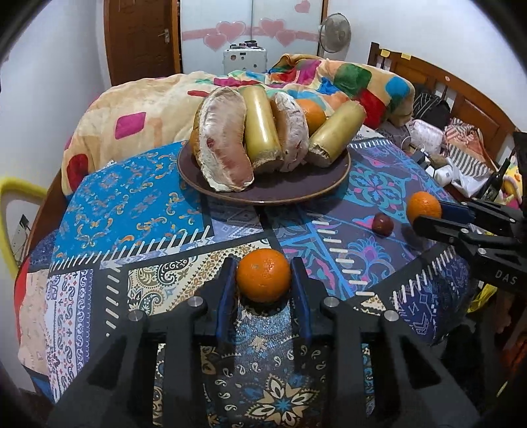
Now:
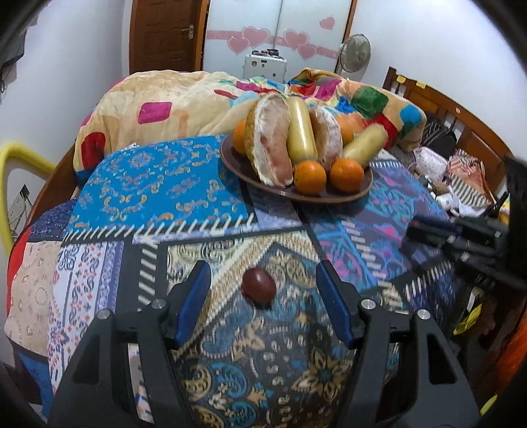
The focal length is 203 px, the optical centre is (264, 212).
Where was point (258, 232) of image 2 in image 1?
[213, 246]
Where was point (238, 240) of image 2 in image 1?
[193, 256]
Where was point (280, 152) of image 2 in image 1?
[234, 152]
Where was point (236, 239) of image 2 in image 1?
[191, 256]
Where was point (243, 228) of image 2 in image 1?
[198, 243]
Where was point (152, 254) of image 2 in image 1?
[116, 279]
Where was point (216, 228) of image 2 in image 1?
[172, 246]
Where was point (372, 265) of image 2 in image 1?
[350, 271]
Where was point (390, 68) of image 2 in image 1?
[373, 43]
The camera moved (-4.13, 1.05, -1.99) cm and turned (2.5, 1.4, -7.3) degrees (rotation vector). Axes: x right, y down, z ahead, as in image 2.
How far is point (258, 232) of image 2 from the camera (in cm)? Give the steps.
Same point in image 1: (213, 246)
Lens distortion: small
With the camera's turn undone = (213, 246) rotated by (-2.5, -1.4, 7.3) degrees = (203, 248)
Disparity in x = 203 - 258 = -55 px
Pixels from centre = 203 - 264 = -61 px
Depth = (focal length * move right - pixels from centre * move ahead) / disparity = (203 * (-4.13) - (-61) * (-1.99)) / (-55) = (-838.39 - 121.39) / (-55) = -959.78 / (-55) = 17.5 cm
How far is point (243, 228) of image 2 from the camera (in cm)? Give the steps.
Same point in image 1: (198, 243)
Lens distortion: small
With the camera's turn undone = (198, 243) rotated by (-2.5, -1.4, 7.3) degrees = (188, 243)
Disparity in x = 188 - 243 = -55 px
Pixels from centre = 188 - 264 = -76 px
Depth = (focal length * move right - pixels from centre * move ahead) / disparity = (203 * (-4.13) - (-76) * (-1.99)) / (-55) = (-838.39 - 151.24) / (-55) = -989.63 / (-55) = 18.0 cm
